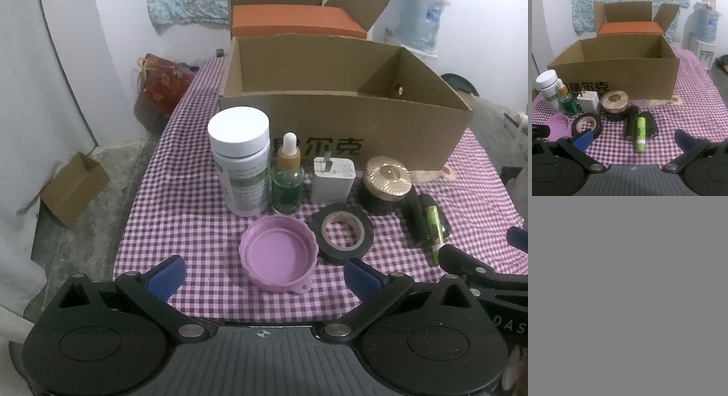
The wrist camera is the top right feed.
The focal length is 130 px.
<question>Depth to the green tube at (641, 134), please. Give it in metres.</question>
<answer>The camera is 0.215 metres from the green tube at (641, 134).</answer>
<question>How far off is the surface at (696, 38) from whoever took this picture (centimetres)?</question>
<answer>That's 118.2 centimetres.</answer>
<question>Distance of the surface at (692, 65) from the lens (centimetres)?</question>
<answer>The surface at (692, 65) sits about 43.1 centimetres away.</answer>
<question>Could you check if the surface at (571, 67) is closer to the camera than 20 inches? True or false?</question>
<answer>true</answer>
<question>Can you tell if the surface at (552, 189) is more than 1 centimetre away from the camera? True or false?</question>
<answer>true</answer>
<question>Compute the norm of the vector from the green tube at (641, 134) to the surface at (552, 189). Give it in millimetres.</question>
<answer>The distance is about 190 millimetres.</answer>
